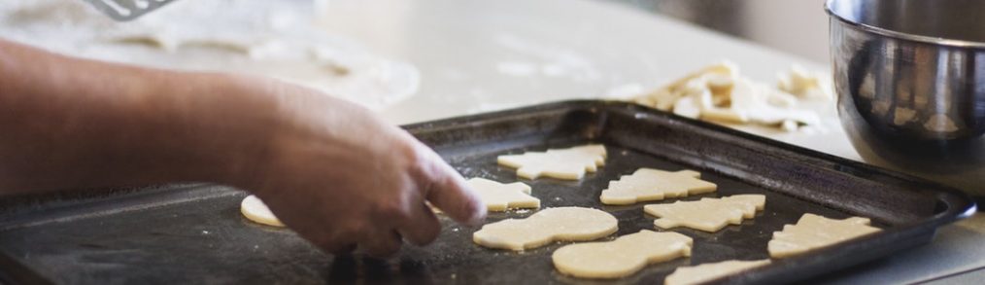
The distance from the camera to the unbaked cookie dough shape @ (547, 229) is 118 centimetres.
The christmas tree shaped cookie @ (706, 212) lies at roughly 122 centimetres from the camera.
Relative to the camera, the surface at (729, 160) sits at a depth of 134 centimetres.
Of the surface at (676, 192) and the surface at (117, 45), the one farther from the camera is the surface at (117, 45).
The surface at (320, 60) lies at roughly 177 centimetres from the camera.
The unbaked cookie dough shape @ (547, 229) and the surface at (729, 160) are 21 centimetres apart.
